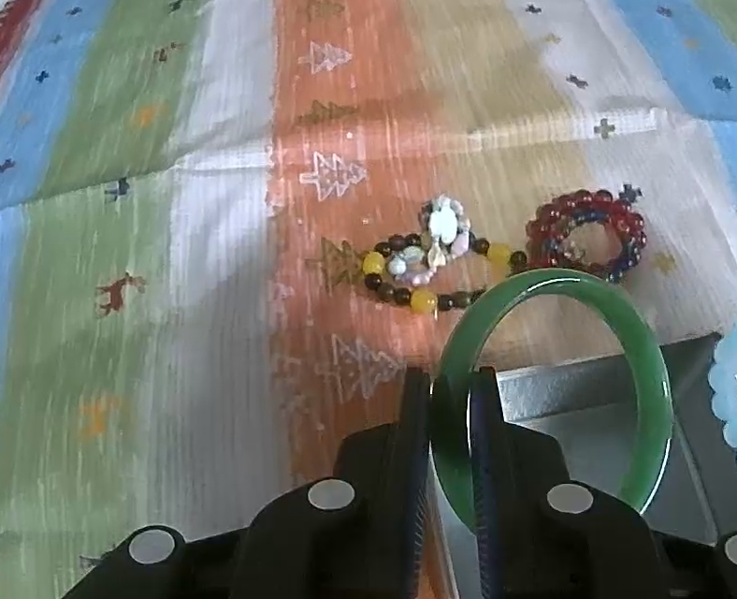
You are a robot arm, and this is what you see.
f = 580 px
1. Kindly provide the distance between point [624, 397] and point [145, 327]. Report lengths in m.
About 0.256 m, straight-line.
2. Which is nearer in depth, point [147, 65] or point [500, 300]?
The nearer one is point [500, 300].
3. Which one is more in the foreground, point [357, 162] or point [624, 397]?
It's point [624, 397].
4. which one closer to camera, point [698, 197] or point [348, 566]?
The nearer one is point [348, 566].
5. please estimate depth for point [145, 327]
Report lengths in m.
Estimated at 0.311 m.
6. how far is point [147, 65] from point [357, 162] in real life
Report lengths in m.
About 0.228 m, straight-line.
